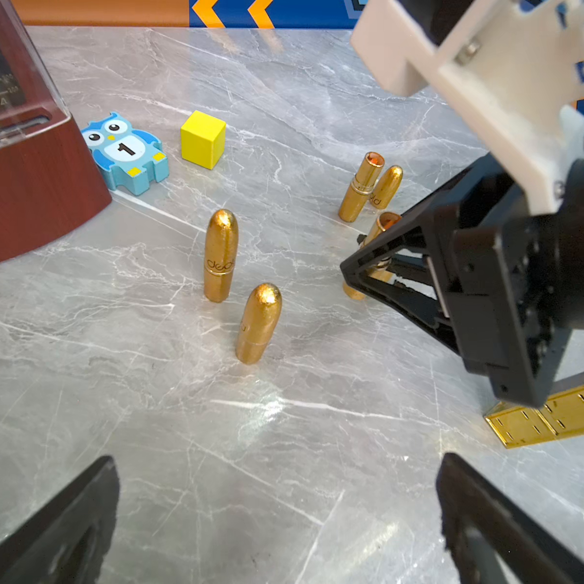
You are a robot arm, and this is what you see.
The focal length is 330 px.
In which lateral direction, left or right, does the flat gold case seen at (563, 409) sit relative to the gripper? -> Right.
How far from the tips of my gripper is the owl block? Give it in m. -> 0.256 m.
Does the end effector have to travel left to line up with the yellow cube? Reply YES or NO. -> YES.
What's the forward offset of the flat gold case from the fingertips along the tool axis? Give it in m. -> 0.072 m.
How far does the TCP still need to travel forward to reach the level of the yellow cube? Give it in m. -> 0.235 m.
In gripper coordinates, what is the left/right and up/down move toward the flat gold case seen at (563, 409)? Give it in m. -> 0.158 m to the right; 0.052 m down.
